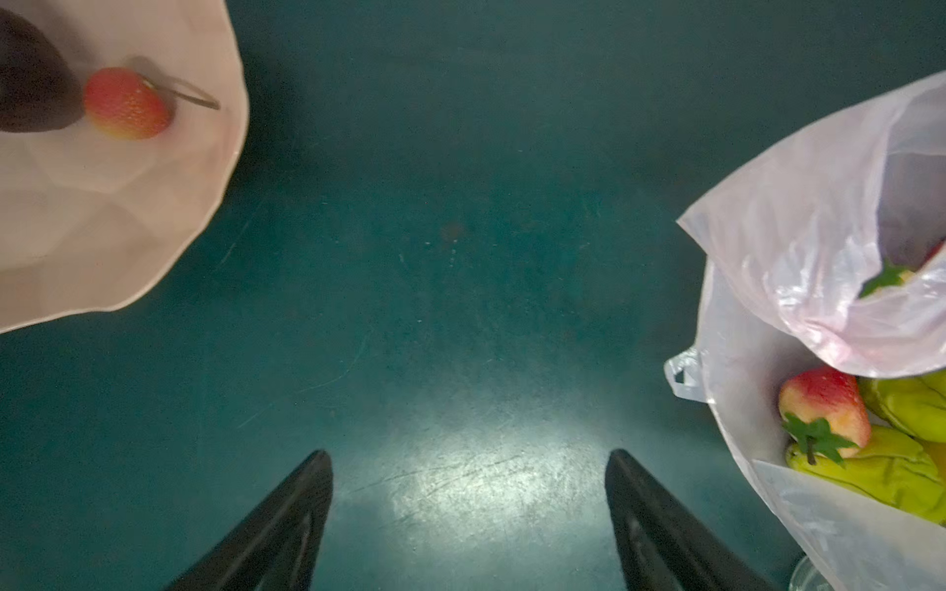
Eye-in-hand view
What's the distance from my viewpoint to the peach-coloured scalloped dish at <128, 230>?
A) 3.8 inches B) 0.8 inches C) 8.2 inches D) 1.7 inches

C

need to line up on the peach-coloured scalloped dish at <128, 230>, how much each way
A) right by 8.3 inches, down by 1.0 inches B) left by 8.3 inches, down by 1.0 inches C) right by 8.3 inches, up by 1.0 inches D) left by 8.3 inches, up by 1.0 inches

D

Gripper needs to go left or right to reach the strawberry at <824, 404>?
A) left B) right

B

Should the TCP slide left or right to align with the cherry at <126, 102>?
A) right B) left

B

Up-down offset from the TCP line to the cherry at <126, 102>, per the wrist camera?
A) up by 3.6 inches B) down by 3.6 inches

A

What depth does the camera see the strawberry at <824, 404> at?
A) 9.9 inches B) 27.5 inches C) 16.5 inches

A

Is the gripper going to be short of the cherry at <126, 102> even after moving 5 inches in the direction it points?
A) No B) Yes

B

